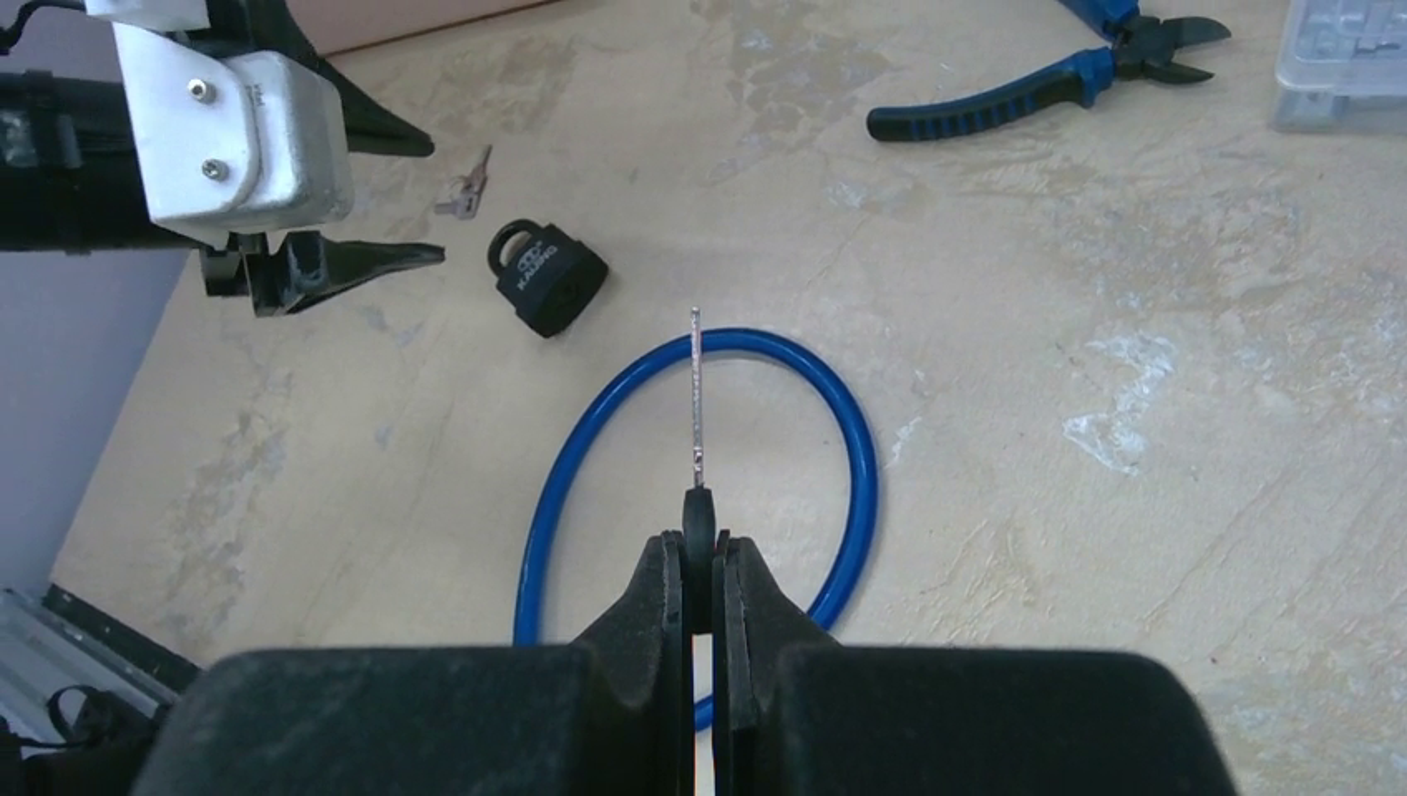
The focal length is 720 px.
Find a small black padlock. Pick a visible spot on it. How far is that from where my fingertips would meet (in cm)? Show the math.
Where the fingertips would meet: pixel (704, 584), depth ≈ 14.6 cm
Small black padlock: pixel (555, 272), depth ≈ 40.8 cm
Forward = object depth − fingertip depth = 40.8 − 14.6 = 26.2 cm
Right of the fingertips ≈ -8.9 cm
Down from the fingertips ≈ -11.2 cm
Straight-line distance = √(forward² + right² + down²) = √(26.2² + (-8.9)² + (-11.2)²) = 29.9 cm
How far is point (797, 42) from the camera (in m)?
0.419
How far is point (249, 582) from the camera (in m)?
0.488
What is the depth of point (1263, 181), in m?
0.291
